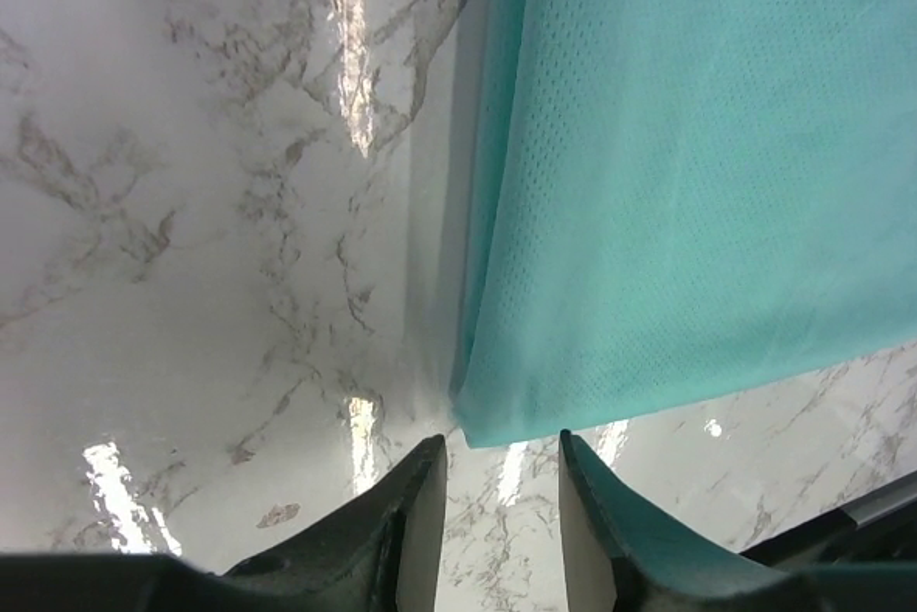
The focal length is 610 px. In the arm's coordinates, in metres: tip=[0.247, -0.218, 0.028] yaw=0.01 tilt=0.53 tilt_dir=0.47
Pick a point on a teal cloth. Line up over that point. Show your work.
Teal cloth: at (733, 194)
Spot straight below the gripper: (483, 431)
Error right in the picture ≈ 0.071 m
Error up in the picture ≈ 0.050 m
Picture right, in the arm's axes = (cos(yaw), sin(yaw)) = (cos(0.01), sin(0.01)) = (1.000, 0.010)
Picture up, in the arm's axes = (-sin(yaw), cos(yaw)) = (-0.010, 1.000)
Move = error right × picture right + error up × picture up = 0.071 × (1.000, 0.010) + 0.050 × (-0.010, 1.000) = (0.070, 0.051) m
New position = tip + move = (0.247, -0.218) + (0.070, 0.051) = (0.317, -0.167) m
Distance to move = √(0.070² + 0.051²) = 0.087 m
Lined up already (within 0.02 m)? 0.087 ≥ 0.02, so no
